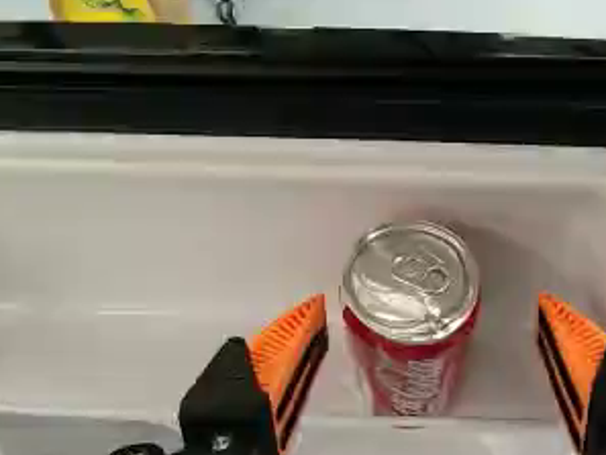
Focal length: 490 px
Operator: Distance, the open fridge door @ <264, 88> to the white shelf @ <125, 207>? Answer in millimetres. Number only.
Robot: 95
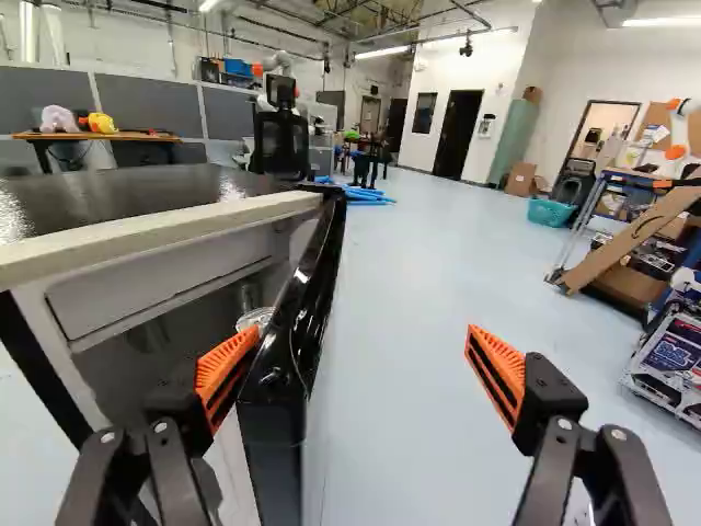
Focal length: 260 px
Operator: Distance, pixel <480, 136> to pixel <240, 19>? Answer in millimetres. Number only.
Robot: 6625
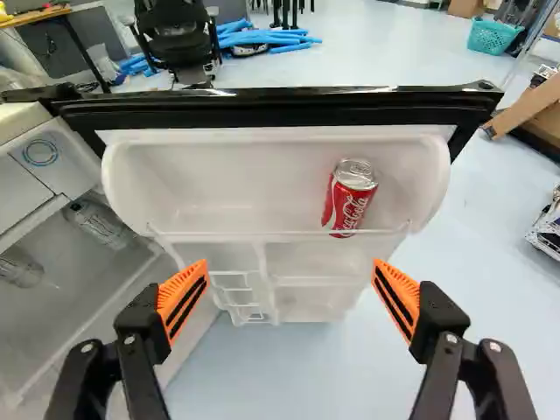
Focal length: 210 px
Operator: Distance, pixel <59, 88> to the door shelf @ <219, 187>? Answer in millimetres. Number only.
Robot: 193
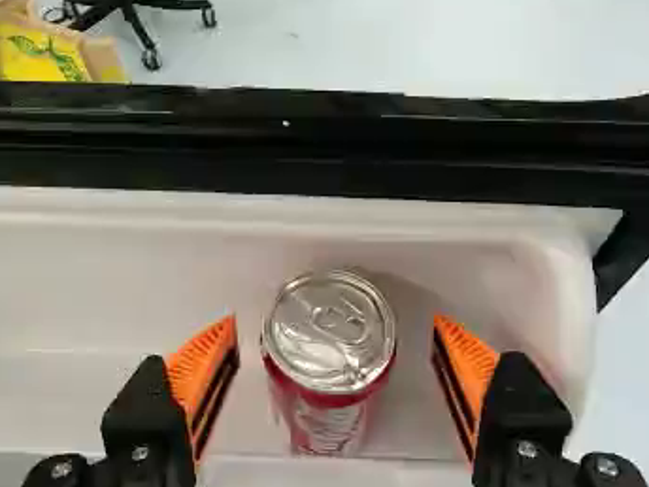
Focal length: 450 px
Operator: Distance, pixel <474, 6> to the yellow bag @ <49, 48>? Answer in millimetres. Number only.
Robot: 1751
